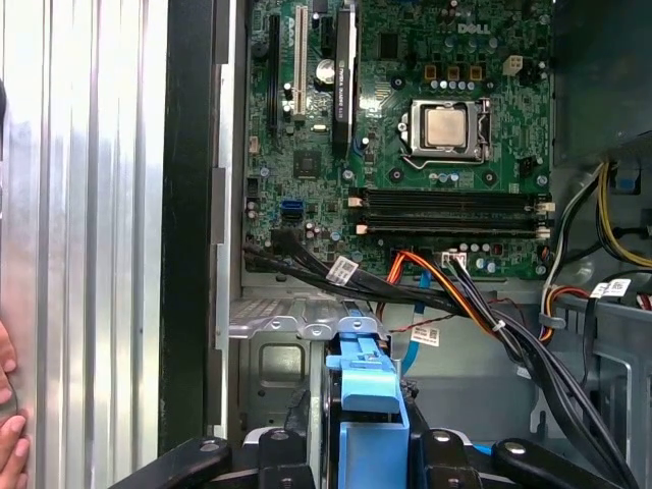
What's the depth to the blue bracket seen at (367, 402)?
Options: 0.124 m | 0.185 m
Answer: 0.124 m
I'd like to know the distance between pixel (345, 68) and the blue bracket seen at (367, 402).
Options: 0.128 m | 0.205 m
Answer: 0.205 m
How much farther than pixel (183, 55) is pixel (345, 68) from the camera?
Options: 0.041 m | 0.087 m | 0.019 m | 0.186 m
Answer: 0.087 m
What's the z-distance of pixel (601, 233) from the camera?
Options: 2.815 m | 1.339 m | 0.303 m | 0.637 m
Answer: 0.303 m
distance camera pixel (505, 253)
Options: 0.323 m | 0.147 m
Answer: 0.323 m
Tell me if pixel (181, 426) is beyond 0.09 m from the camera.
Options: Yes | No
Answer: Yes
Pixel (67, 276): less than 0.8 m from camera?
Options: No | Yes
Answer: Yes
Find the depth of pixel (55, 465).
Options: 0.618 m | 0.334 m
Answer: 0.334 m
